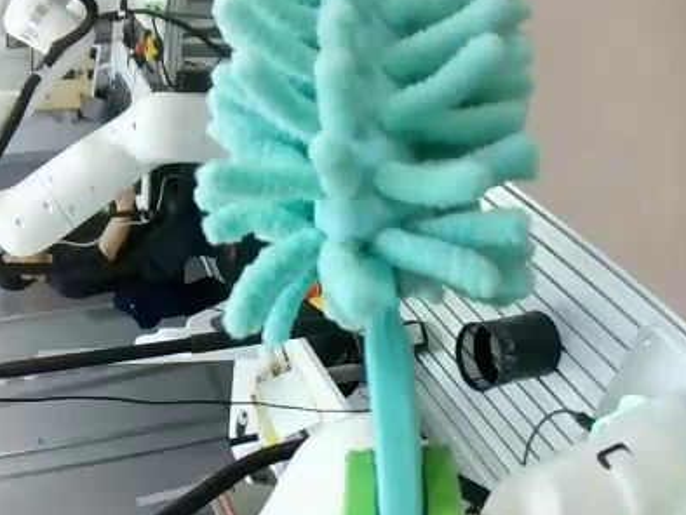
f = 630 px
The vector from the fluffy turquoise duster at (366, 105) to the surface at (660, 44) has a length of 38cm.
The estimated depth of the fluffy turquoise duster at (366, 105) from the camera is 12cm.
The surface at (148, 39) lies at a distance from the surface at (681, 221) of about 230cm.
The surface at (148, 39) lies at roughly 231cm from the camera.
The surface at (281, 167) lies at roughly 12cm from the camera.
Along the camera's viewing axis, the surface at (460, 157) is 12cm out.
Of the surface at (681, 221) and the surface at (14, 227), the one with the larger depth is the surface at (14, 227).
